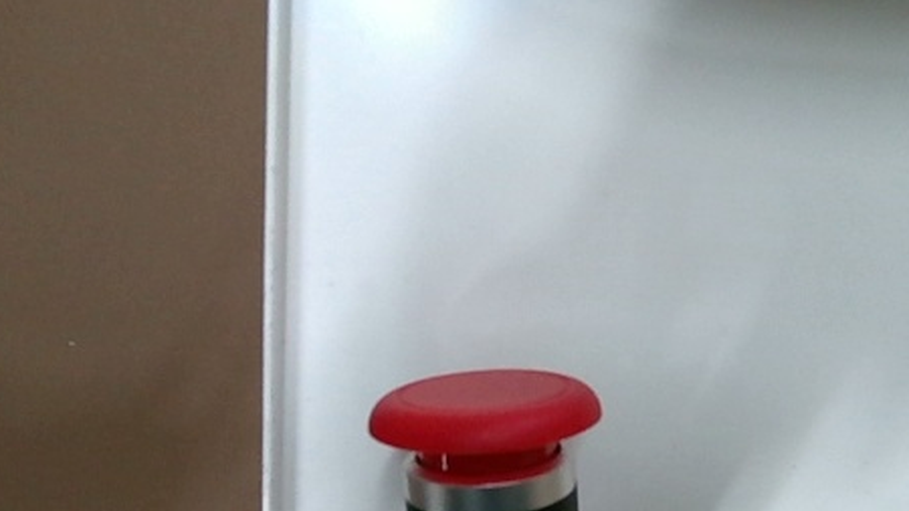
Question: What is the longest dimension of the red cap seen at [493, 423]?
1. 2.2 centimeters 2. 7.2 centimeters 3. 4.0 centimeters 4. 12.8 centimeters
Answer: 3. 4.0 centimeters

